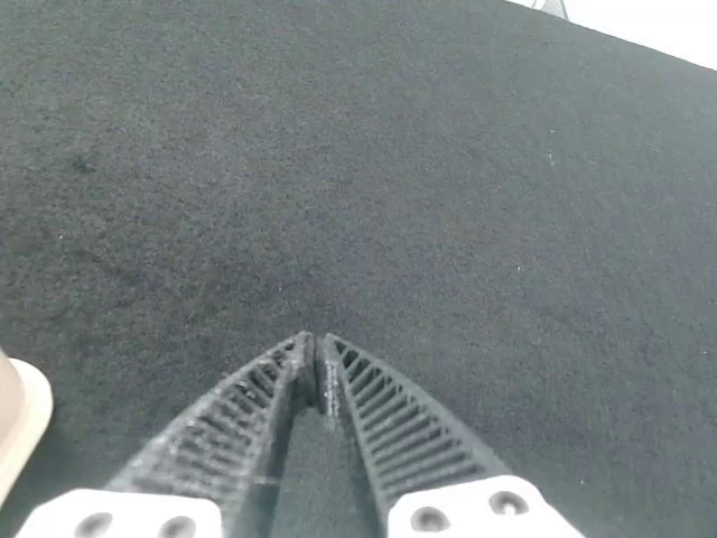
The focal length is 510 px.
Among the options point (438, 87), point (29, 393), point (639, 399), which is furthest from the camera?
point (438, 87)

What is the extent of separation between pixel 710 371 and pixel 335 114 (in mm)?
201

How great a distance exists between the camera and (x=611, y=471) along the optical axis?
0.184 metres

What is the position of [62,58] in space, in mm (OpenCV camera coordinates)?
(-129, -90, 227)

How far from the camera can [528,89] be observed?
282 mm

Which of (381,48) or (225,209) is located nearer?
(225,209)

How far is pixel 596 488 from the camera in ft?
0.590

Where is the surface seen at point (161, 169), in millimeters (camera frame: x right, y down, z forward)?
(-78, -37, 209)

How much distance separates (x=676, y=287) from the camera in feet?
0.774

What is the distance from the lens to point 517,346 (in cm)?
20.1

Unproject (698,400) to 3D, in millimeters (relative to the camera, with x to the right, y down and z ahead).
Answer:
(142, 57, 208)

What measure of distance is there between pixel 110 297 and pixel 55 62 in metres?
0.120

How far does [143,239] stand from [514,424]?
0.153 meters

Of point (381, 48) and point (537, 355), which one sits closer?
point (537, 355)

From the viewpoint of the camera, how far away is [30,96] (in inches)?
8.41

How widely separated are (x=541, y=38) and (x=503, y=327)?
0.663 feet

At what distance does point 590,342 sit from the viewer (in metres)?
0.209

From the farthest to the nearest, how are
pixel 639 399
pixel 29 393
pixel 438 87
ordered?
1. pixel 438 87
2. pixel 639 399
3. pixel 29 393

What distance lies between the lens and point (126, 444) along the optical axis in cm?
15.8

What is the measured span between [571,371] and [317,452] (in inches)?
4.11

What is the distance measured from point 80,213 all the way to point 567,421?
0.649 feet

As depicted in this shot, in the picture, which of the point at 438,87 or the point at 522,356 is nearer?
the point at 522,356

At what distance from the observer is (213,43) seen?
25.1cm
